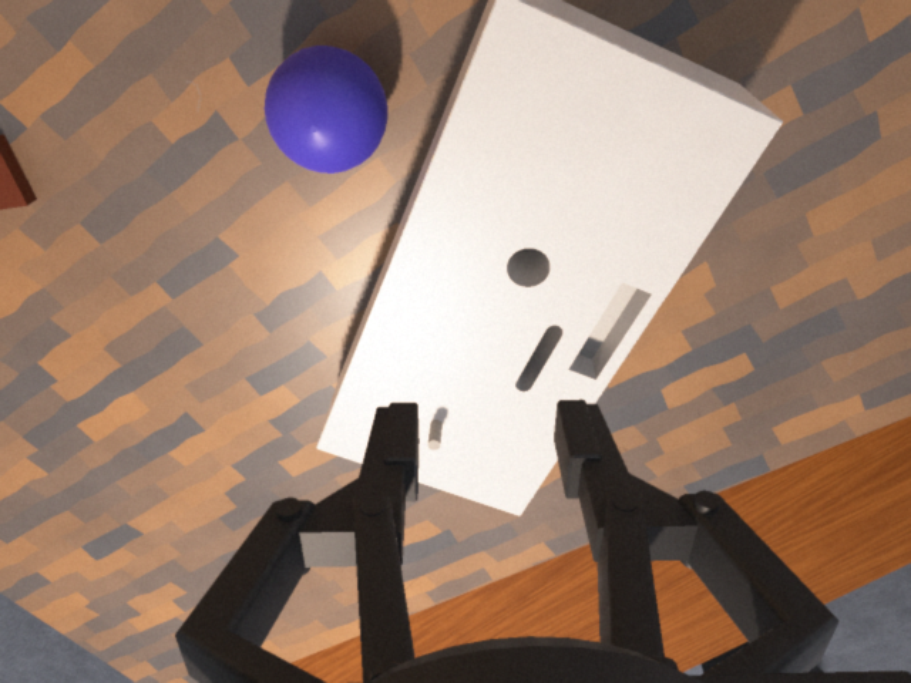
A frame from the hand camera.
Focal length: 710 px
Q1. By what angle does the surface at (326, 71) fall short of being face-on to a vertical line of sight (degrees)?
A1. 53°

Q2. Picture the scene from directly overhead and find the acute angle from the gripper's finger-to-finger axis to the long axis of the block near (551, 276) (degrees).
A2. 68°

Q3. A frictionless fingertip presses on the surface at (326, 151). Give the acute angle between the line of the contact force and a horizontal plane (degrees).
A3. 65°

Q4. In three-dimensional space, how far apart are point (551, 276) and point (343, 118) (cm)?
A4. 9 cm

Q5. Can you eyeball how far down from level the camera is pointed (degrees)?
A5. 57°

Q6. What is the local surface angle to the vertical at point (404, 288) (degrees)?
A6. 90°

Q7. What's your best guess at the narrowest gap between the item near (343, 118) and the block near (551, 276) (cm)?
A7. 2 cm

